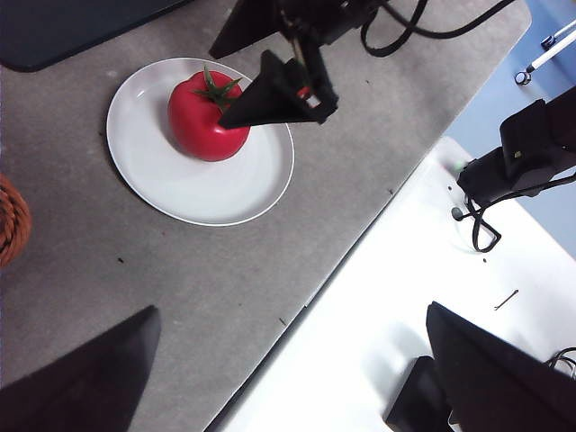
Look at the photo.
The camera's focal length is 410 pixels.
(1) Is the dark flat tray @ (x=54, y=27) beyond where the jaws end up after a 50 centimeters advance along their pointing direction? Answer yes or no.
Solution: No.
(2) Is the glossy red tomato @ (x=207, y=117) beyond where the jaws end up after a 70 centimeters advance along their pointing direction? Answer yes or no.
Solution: No.
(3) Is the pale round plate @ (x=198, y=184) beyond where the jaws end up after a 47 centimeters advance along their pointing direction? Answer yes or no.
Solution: No.
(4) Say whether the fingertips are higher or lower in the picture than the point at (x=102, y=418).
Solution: Higher.
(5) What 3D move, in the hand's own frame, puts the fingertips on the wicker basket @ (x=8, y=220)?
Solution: Left: 19.4 centimeters / down: 2.9 centimeters / forward: 15.3 centimeters.
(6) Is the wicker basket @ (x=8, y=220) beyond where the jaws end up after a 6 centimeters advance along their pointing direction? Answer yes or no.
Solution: Yes.
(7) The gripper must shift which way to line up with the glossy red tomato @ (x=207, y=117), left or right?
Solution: Left.
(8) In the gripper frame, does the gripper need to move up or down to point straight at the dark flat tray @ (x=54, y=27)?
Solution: Up.
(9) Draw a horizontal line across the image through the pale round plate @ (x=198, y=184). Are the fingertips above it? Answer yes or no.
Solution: No.
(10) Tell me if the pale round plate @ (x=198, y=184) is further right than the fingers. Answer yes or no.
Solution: No.
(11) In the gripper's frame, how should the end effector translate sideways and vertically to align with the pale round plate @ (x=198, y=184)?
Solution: Left: 9.7 centimeters / down: 4.1 centimeters.
